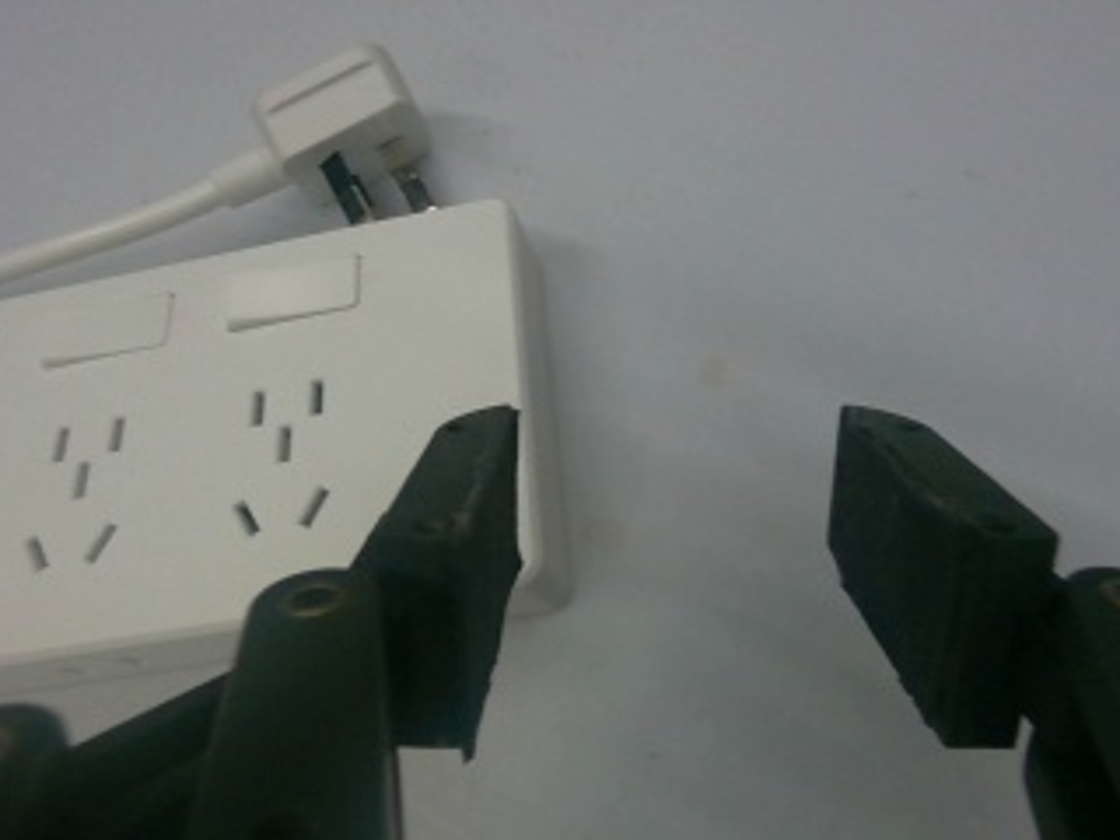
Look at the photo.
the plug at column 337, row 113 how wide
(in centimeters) 3.4 centimeters
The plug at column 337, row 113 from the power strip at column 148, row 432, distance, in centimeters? 8.2 centimeters
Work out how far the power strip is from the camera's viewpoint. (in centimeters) 15.4 centimeters
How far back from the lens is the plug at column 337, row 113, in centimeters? 17.4 centimeters
